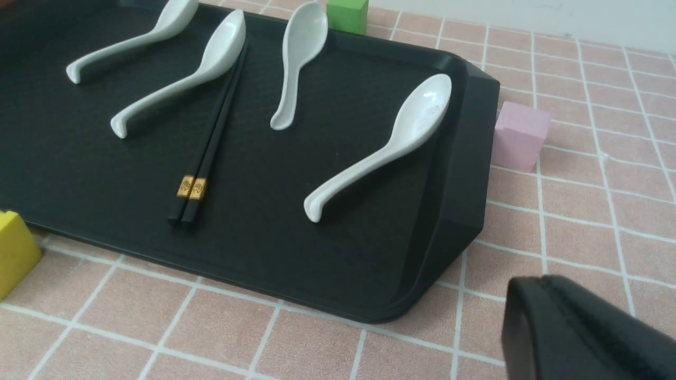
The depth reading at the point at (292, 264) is 273 millimeters.
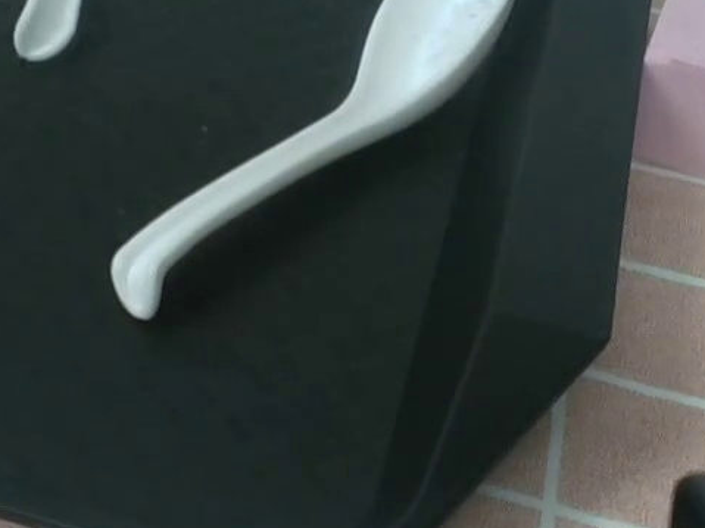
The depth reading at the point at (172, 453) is 270 millimeters.
